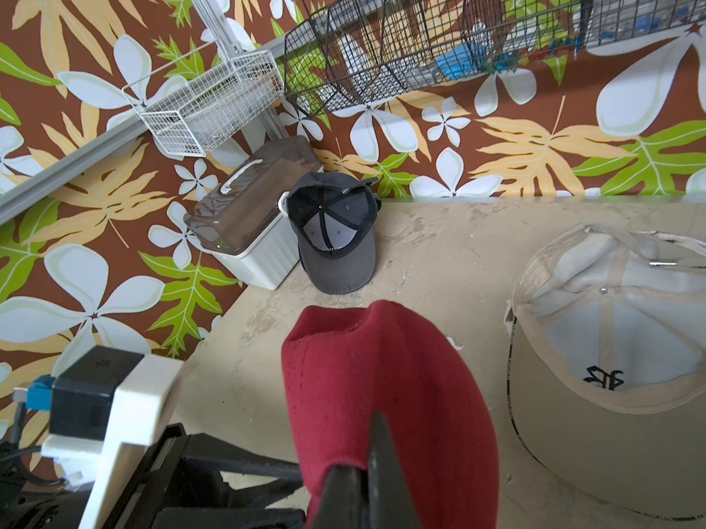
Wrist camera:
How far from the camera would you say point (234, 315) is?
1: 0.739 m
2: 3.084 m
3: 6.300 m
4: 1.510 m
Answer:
1
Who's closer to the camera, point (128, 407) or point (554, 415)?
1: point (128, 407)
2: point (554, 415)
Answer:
1
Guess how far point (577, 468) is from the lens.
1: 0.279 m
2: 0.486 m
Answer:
1
